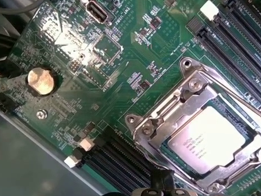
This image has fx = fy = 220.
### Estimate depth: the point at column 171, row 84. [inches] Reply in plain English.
The point at column 171, row 84 lies at roughly 5.9 inches from the camera.

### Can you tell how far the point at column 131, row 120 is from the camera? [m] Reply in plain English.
Relative to the camera, the point at column 131, row 120 sits at a depth of 0.164 metres.

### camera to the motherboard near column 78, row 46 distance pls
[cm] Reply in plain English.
From the viewpoint of this photo, the motherboard near column 78, row 46 is 15.4 centimetres away.

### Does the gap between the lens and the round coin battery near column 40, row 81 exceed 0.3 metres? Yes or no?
no

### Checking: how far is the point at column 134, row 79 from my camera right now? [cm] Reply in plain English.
Looking through the camera, the point at column 134, row 79 is about 15.4 centimetres away.

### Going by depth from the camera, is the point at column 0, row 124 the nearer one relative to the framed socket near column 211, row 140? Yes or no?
no

